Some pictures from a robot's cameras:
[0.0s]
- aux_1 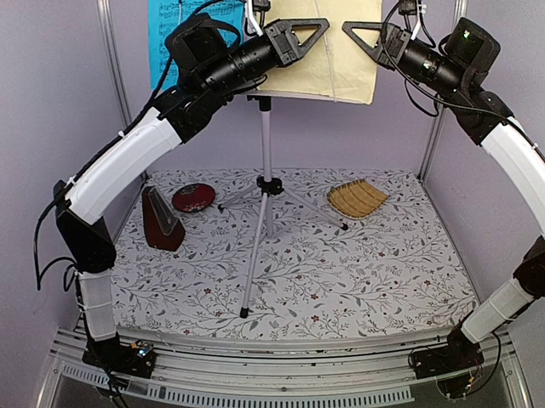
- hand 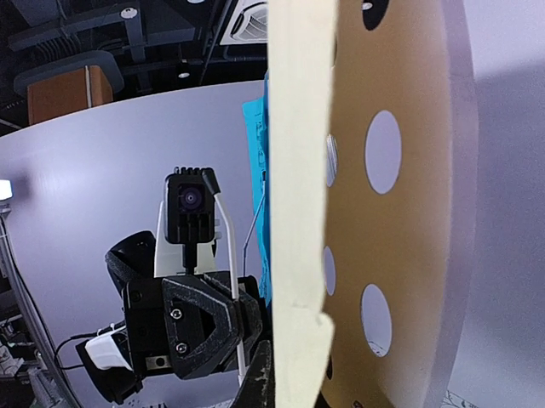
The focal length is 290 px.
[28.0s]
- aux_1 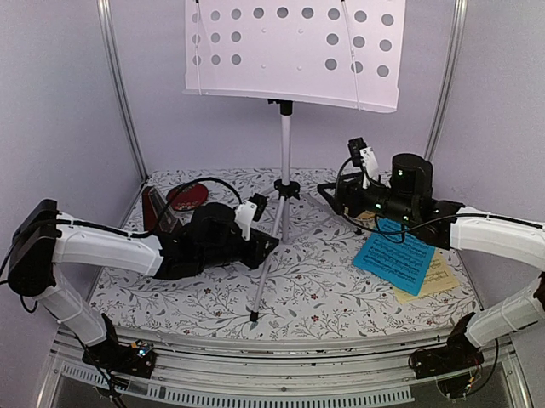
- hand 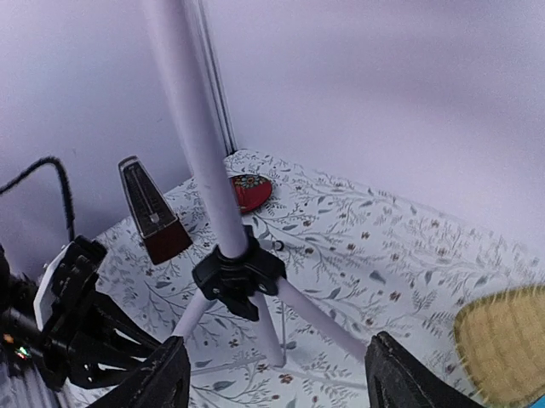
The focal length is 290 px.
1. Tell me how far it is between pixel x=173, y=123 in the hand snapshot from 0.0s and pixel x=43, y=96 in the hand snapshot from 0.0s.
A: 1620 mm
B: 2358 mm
B: 2358 mm
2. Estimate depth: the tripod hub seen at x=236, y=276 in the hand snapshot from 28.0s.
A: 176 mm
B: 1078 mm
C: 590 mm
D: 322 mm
A: 176 mm
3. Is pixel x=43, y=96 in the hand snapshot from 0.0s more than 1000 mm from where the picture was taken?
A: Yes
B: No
A: Yes
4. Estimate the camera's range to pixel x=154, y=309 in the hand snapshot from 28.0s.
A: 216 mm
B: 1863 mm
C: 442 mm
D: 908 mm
C: 442 mm
